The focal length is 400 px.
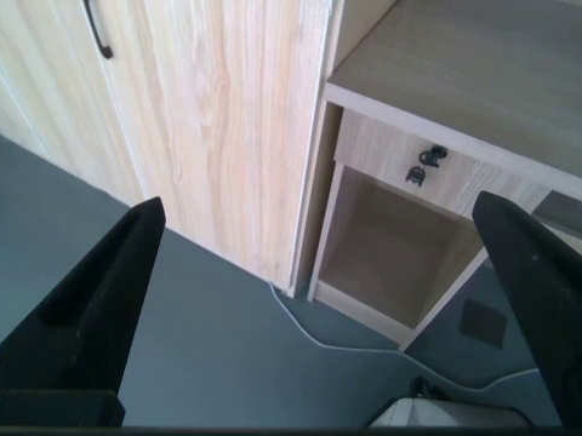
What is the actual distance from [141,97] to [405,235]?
2.298ft

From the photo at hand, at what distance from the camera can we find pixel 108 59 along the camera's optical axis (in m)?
0.68

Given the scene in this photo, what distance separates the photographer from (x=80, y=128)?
88.5 cm

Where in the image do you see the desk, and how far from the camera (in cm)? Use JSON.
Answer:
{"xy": [474, 73], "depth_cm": 57.2}

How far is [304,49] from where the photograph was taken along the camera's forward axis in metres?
0.50

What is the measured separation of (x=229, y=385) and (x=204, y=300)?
22.2cm

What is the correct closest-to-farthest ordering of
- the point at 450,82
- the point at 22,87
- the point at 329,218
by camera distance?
the point at 450,82 < the point at 329,218 < the point at 22,87

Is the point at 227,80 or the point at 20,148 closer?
the point at 227,80

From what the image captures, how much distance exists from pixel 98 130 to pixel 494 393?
42.12 inches

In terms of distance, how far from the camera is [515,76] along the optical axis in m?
0.58

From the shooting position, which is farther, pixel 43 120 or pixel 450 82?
pixel 43 120

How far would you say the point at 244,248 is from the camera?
911mm

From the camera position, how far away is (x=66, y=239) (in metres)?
1.09

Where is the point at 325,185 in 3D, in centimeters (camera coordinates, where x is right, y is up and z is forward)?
(6.0, 5.7, 72.3)

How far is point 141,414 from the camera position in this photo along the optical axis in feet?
2.76

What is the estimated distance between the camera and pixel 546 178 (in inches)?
18.90

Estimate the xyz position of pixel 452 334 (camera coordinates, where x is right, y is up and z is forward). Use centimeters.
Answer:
(40.5, -29.4, 101.5)

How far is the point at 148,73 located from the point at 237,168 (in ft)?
0.70
